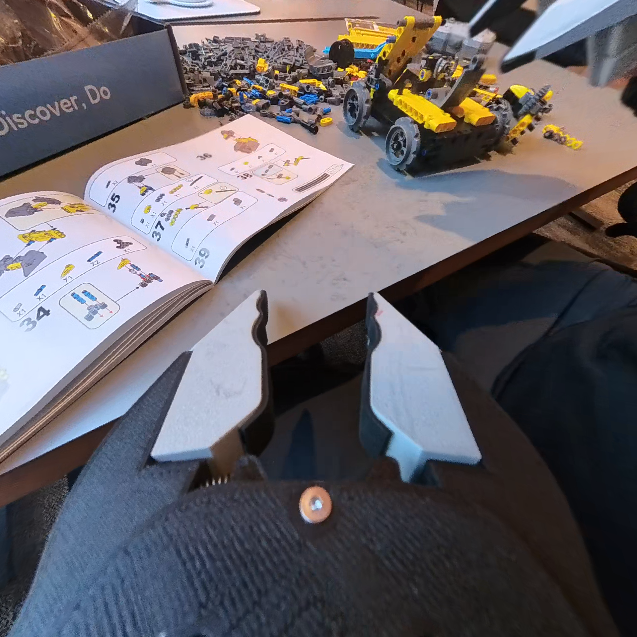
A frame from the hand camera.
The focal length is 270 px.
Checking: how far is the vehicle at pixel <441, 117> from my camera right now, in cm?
About 23.2 centimetres.
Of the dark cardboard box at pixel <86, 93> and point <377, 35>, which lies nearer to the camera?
Closer: the dark cardboard box at pixel <86, 93>
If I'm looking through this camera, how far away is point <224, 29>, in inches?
Somewhere near 17.4 inches.
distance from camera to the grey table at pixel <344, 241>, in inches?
The camera is 7.8 inches from the grey table at pixel <344, 241>.
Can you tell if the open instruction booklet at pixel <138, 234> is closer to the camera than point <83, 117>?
Yes
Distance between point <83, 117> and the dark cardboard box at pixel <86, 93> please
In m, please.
Best guess: 0.018 metres.
